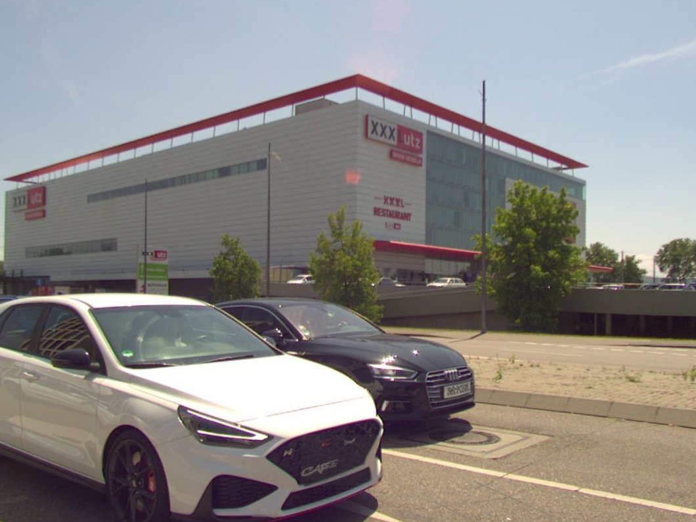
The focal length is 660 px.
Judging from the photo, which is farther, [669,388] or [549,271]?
[549,271]

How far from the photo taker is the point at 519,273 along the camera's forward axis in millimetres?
34520

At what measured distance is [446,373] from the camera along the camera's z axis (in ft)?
22.2

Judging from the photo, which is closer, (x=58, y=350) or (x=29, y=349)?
(x=58, y=350)

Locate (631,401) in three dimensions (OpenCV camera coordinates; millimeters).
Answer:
(3281, 1588, 7689)

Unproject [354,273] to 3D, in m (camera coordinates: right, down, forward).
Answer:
(0.45, 0.78, 42.01)

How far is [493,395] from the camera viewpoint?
340 inches

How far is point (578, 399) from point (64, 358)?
6.04 metres

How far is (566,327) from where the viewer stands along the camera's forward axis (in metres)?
41.7

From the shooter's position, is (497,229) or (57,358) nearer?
(57,358)

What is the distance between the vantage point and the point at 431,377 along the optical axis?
6.79 m

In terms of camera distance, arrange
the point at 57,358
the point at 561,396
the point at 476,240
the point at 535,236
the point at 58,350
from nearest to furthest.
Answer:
1. the point at 57,358
2. the point at 58,350
3. the point at 561,396
4. the point at 535,236
5. the point at 476,240

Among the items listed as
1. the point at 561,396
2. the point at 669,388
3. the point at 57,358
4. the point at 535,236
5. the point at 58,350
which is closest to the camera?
the point at 57,358

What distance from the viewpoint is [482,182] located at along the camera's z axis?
31.1 metres

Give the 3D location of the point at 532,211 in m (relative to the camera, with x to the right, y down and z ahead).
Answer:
(9.82, -2.55, 35.51)

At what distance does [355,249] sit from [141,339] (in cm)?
3773

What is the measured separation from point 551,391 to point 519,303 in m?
25.7

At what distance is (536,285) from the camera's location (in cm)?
3247

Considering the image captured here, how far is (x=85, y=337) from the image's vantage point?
4.49m

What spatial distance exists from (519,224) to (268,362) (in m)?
30.8

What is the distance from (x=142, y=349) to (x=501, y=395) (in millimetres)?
4806

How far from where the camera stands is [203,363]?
4717 mm

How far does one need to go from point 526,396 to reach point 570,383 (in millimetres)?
1538
